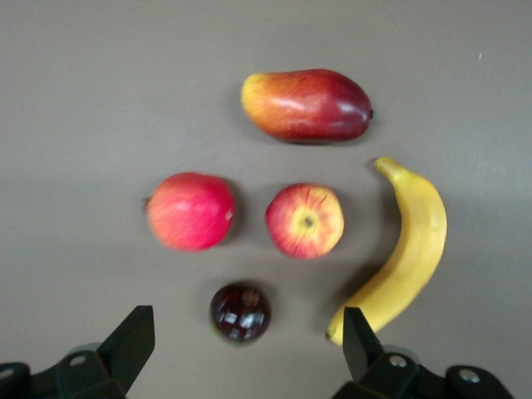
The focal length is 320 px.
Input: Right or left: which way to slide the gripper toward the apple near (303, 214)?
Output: right
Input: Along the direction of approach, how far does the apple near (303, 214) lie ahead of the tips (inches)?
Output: 4.5 inches
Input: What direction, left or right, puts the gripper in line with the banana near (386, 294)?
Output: right
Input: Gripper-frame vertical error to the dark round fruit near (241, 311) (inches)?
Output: down 2.0 inches
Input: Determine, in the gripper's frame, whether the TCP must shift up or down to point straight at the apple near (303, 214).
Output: up
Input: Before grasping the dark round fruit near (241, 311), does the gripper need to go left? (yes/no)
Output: yes
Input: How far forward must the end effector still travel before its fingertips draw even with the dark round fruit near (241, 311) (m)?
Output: 0.132 meters
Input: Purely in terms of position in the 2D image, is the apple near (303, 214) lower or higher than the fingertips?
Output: higher
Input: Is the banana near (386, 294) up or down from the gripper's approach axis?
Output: down
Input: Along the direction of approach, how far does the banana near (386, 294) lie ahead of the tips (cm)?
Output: 13.7 centimeters
